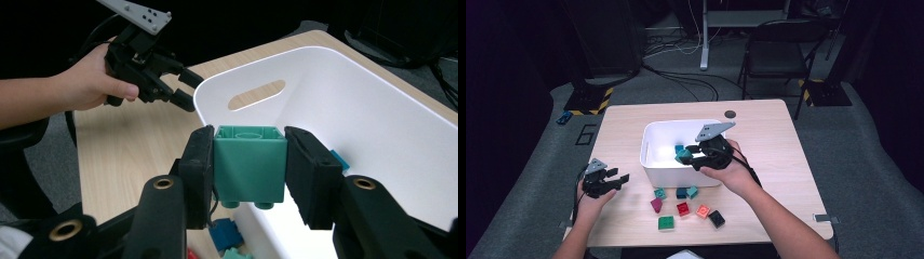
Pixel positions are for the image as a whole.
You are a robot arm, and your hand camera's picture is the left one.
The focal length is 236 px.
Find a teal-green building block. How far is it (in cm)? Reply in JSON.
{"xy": [249, 164], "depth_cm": 9.6}
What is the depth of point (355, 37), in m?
1.713
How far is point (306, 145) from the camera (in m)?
0.084
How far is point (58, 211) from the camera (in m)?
0.957
